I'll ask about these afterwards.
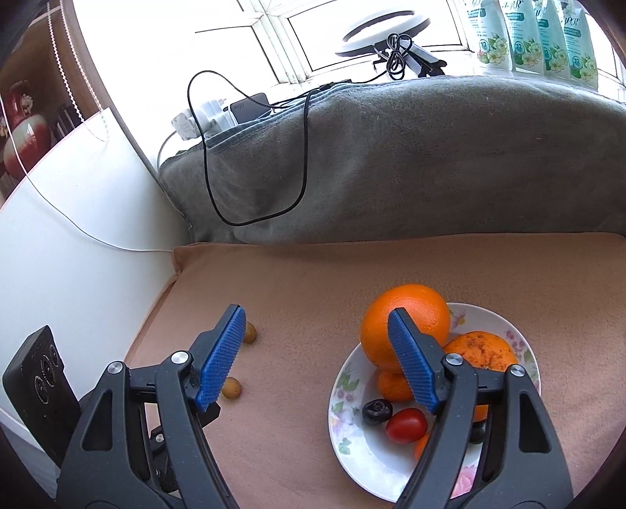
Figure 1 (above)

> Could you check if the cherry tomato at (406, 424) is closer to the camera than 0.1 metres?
nope
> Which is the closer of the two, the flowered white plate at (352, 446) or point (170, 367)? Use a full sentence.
Of the two, the flowered white plate at (352, 446) and point (170, 367), the one nearest the camera is point (170, 367).
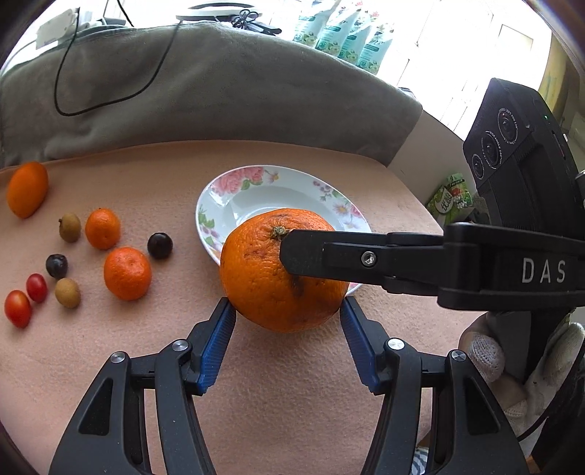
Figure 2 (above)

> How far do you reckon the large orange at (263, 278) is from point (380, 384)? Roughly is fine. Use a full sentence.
The Euclidean distance from the large orange at (263, 278) to point (380, 384) measures 0.06 metres.
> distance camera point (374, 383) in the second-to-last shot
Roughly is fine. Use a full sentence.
By my estimate, point (374, 383) in the second-to-last shot is 0.18 metres from the camera.
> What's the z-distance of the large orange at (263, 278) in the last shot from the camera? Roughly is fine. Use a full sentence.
Measured from the camera, the large orange at (263, 278) in the last shot is 0.10 metres away.
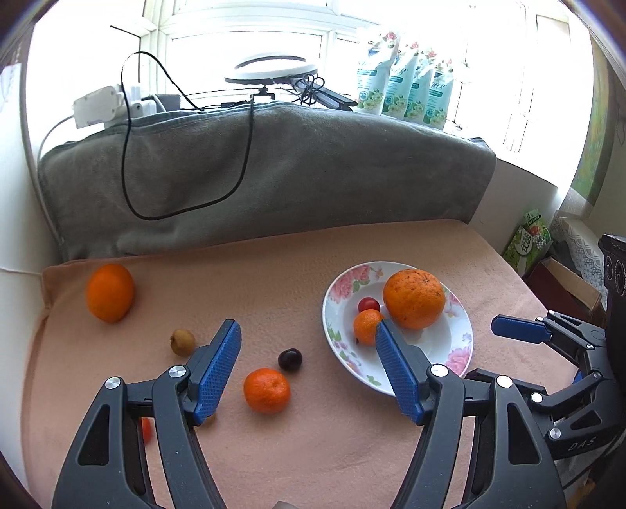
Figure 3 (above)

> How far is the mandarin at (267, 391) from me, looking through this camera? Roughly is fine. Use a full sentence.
Relative to the camera, the mandarin at (267, 391) sits at a depth of 0.17 metres.
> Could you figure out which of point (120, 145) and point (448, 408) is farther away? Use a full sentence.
Between point (120, 145) and point (448, 408), the object deeper in the scene is point (120, 145).
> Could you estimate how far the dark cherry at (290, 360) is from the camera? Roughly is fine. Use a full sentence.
Along the camera's viewing axis, the dark cherry at (290, 360) is 0.21 metres out.
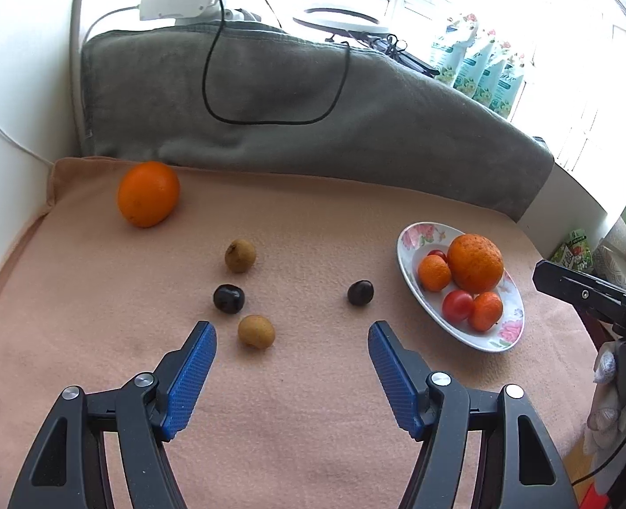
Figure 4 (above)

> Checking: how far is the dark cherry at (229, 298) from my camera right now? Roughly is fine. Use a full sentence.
Measured from the camera, the dark cherry at (229, 298) is 0.20 metres away.
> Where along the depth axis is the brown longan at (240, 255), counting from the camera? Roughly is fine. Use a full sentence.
The brown longan at (240, 255) appears at a camera distance of 0.22 metres.
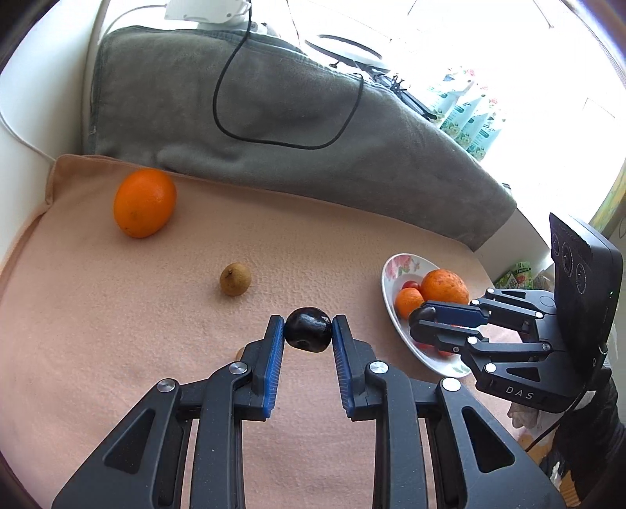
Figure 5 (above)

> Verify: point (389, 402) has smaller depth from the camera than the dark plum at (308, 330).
yep
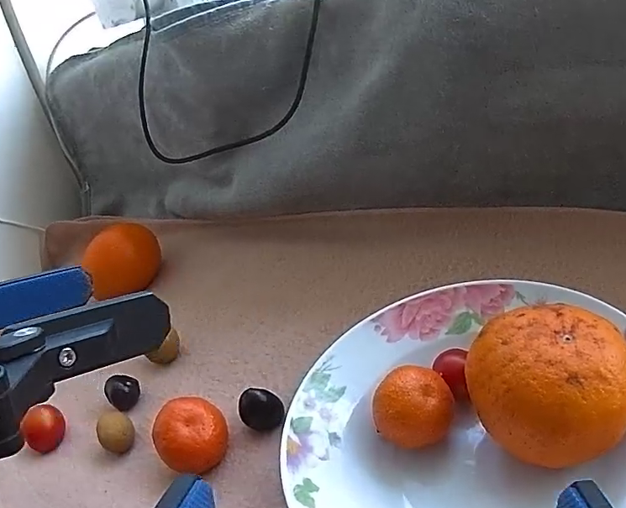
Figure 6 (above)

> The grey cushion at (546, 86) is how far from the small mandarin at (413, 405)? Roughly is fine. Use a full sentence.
A straight line from the small mandarin at (413, 405) to the grey cushion at (546, 86) would be 0.20 metres long.
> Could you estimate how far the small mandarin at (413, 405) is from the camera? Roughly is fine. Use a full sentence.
The small mandarin at (413, 405) lies at roughly 0.21 metres from the camera.
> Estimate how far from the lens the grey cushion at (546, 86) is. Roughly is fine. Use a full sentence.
Along the camera's viewing axis, the grey cushion at (546, 86) is 0.28 metres out.
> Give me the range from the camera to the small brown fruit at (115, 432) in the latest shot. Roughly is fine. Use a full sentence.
The distance from the camera to the small brown fruit at (115, 432) in the latest shot is 0.28 metres.
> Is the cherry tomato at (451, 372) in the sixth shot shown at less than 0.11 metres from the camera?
nope
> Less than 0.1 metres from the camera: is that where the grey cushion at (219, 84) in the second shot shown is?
nope
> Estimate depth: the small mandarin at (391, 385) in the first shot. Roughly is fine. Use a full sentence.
The distance between the lens and the small mandarin at (391, 385) in the first shot is 0.16 metres.
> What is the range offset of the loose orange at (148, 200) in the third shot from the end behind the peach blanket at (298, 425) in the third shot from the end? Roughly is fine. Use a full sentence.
Seen from the camera, the loose orange at (148, 200) in the third shot from the end lies further off than the peach blanket at (298, 425) in the third shot from the end by about 0.07 metres.
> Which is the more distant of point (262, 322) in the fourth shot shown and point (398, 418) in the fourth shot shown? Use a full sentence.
As for point (262, 322) in the fourth shot shown and point (398, 418) in the fourth shot shown, the farther away is point (262, 322) in the fourth shot shown.
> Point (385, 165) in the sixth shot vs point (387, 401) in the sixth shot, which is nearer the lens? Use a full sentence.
Between point (385, 165) in the sixth shot and point (387, 401) in the sixth shot, the lens is nearest to point (387, 401) in the sixth shot.
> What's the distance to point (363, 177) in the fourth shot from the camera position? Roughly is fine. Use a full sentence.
The camera's distance to point (363, 177) in the fourth shot comes out to 0.36 metres.
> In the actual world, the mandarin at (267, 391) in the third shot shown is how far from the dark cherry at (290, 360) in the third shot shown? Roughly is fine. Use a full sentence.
A straight line from the mandarin at (267, 391) in the third shot shown to the dark cherry at (290, 360) in the third shot shown would be 0.04 metres long.
